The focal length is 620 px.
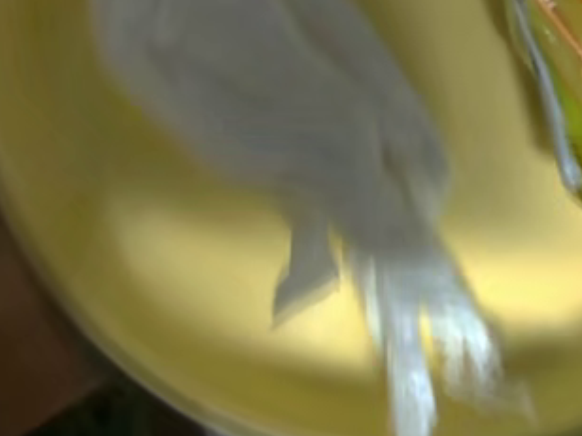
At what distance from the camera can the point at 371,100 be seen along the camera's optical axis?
0.131 metres

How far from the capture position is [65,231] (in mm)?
130

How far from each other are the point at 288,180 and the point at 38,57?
5.4 centimetres

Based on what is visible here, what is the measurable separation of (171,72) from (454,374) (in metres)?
0.093

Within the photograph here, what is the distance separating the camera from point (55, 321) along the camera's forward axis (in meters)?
0.149

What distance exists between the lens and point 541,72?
128 mm

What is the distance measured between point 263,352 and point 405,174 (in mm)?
51

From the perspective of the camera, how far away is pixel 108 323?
130 millimetres

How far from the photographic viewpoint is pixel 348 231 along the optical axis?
13.8 centimetres

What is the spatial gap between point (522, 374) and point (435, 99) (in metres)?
0.069

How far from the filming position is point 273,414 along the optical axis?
0.136 metres

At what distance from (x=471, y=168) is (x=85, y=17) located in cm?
8.8

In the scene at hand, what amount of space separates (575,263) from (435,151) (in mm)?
44

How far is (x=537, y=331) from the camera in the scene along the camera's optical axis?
0.144 meters

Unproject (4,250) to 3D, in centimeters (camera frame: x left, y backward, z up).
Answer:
(6.3, -14.7, -0.7)

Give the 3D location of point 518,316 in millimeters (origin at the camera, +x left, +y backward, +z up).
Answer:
(-55, -143, -24)

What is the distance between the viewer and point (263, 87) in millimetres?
128

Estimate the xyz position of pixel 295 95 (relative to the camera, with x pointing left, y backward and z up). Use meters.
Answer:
(-0.001, -0.128, 0.026)
